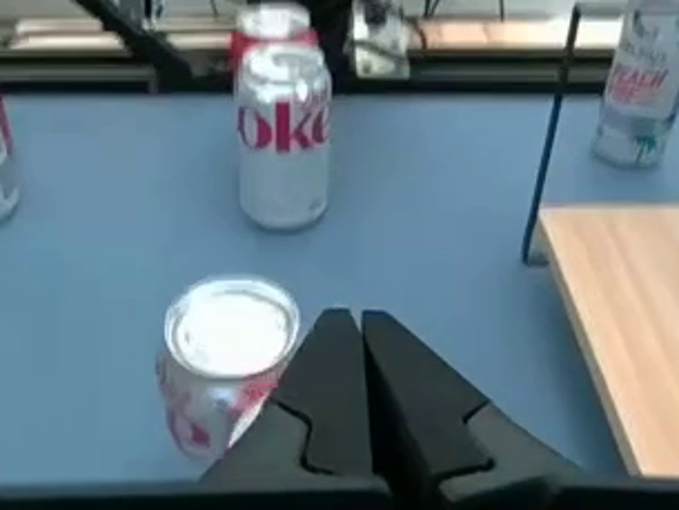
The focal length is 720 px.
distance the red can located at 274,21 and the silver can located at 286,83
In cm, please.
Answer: 7.5 cm
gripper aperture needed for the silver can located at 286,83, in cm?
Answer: 6.0 cm
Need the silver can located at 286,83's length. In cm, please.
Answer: 12.9 cm
